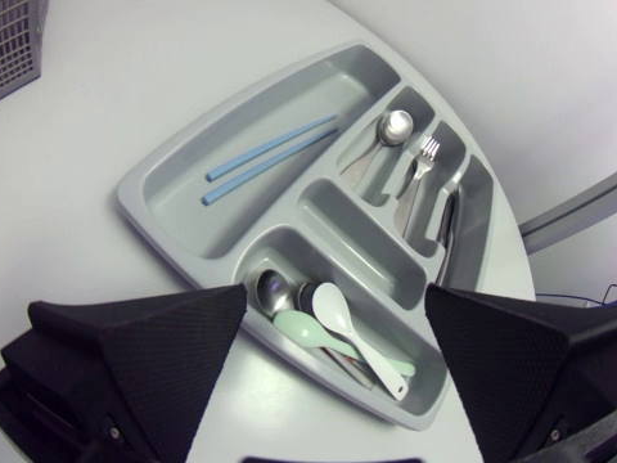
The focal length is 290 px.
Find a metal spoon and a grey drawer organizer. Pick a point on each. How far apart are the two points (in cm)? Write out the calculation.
Metal spoon: at (275, 300), depth ≈ 18.8 cm
Grey drawer organizer: at (306, 226), depth ≈ 19.4 cm
Offset across the image ≈ 5.4 cm
Depth offset = 19.4 − 18.8 = 0.6 cm
Distance = √(offset across the image² + depth offset²) = √(5.4² + 0.6²) = 5.4 cm
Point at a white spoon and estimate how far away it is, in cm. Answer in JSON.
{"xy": [329, 302], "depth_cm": 20.2}
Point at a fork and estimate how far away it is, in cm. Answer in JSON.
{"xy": [423, 161], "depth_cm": 35.2}
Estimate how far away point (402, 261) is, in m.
0.237
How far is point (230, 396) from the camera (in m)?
0.154
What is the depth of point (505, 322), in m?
0.055
